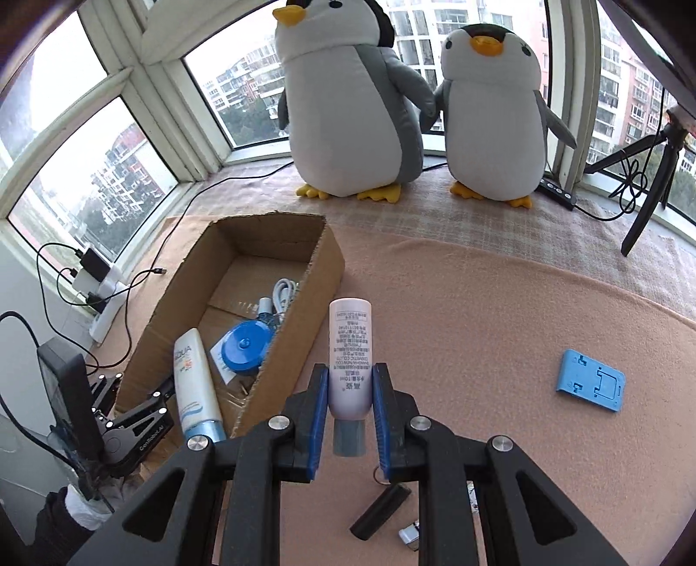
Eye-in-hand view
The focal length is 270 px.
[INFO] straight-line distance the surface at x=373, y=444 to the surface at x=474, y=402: 8.4 cm
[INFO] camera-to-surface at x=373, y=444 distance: 18.2 cm
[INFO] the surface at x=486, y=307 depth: 21.4 cm
